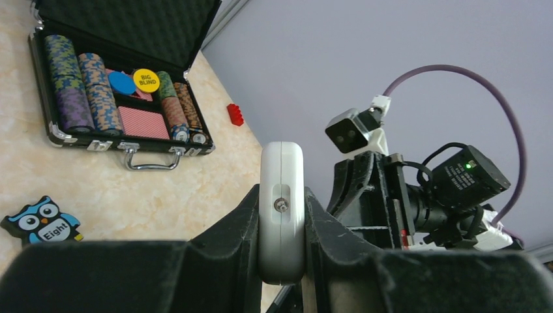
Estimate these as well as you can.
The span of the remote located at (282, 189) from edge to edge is seventeen millimetres.
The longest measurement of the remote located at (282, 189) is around fifty-three millimetres.
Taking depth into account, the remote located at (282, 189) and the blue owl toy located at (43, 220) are three hundred sixty millimetres apart.
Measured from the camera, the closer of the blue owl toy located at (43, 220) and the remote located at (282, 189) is the remote.
